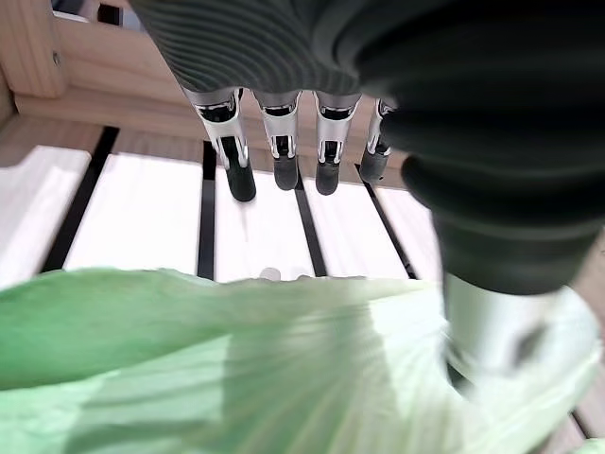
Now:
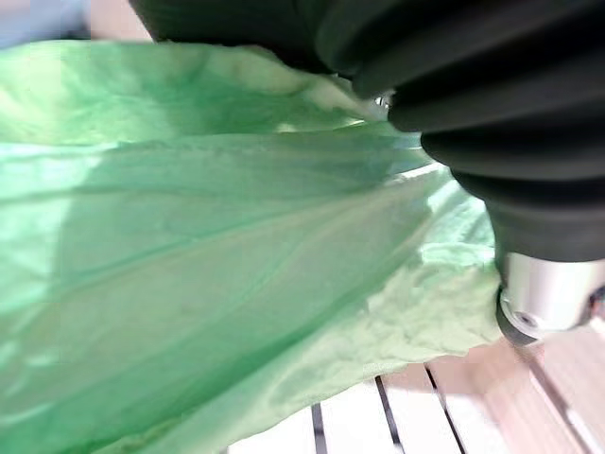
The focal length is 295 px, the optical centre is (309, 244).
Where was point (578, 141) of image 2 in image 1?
on the gripper
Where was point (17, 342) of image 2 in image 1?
out of view
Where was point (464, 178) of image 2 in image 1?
on the gripper
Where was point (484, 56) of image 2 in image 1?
on the gripper
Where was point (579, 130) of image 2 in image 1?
on the gripper
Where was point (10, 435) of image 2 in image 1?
out of view
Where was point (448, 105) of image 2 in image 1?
on the gripper
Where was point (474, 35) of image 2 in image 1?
on the gripper
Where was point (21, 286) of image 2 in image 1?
out of view
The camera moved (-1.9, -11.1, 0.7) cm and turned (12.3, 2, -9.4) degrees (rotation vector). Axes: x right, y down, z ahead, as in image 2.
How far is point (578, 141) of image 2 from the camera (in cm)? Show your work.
Match in image 1: it moves with the camera, so can't triangulate
Depth ~ 4.6 cm
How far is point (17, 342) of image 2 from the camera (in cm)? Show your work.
Match in image 1: out of view, so can't triangulate
Depth ~ 8.1 cm
